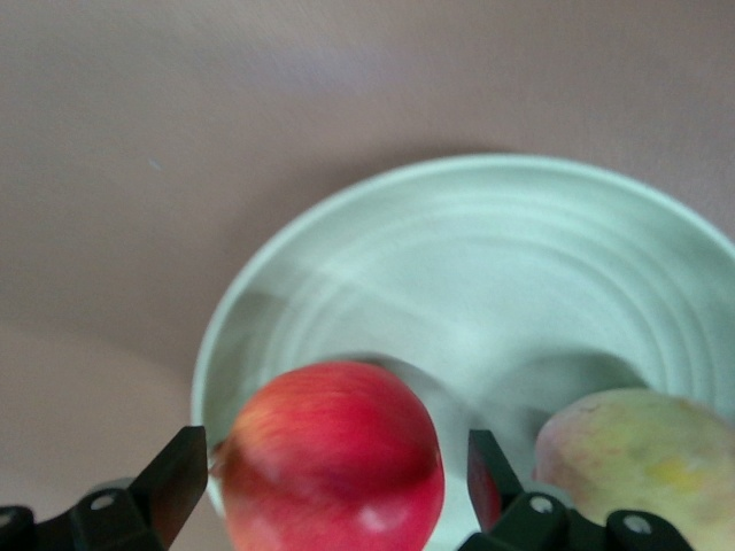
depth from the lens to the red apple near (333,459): 139 mm
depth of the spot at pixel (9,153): 182 mm
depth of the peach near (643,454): 142 mm
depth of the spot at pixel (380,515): 136 mm
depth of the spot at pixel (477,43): 156 mm
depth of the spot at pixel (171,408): 213 mm
